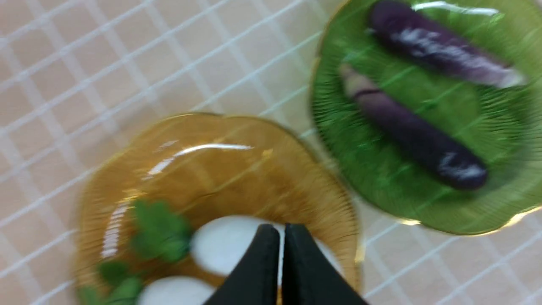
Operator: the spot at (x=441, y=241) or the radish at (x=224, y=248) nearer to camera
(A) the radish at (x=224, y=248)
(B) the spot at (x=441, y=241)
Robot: (A) the radish at (x=224, y=248)
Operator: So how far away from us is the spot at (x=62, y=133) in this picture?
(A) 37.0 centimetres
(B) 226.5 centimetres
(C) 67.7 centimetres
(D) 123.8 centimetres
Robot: (A) 37.0 centimetres
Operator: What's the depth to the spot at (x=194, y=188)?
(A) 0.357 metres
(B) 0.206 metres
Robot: (A) 0.357 metres
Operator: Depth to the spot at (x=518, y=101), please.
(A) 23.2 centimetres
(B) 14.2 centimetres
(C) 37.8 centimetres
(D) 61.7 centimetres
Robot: (C) 37.8 centimetres
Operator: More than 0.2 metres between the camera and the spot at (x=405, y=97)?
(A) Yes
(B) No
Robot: (A) Yes
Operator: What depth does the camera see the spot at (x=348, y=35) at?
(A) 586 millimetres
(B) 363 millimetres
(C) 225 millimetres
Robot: (B) 363 millimetres
